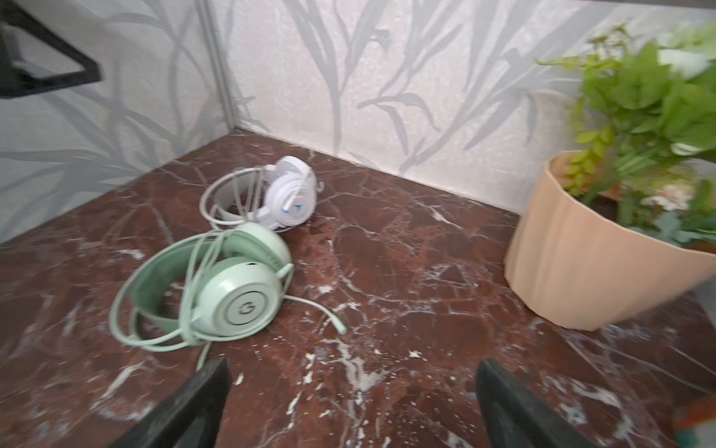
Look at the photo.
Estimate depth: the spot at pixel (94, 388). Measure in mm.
about 296 mm
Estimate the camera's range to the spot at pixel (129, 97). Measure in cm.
about 60.5 cm
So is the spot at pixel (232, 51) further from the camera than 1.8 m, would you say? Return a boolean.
false
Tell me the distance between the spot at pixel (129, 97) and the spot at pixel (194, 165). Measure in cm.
about 19.7 cm
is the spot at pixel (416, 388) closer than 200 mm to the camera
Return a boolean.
false
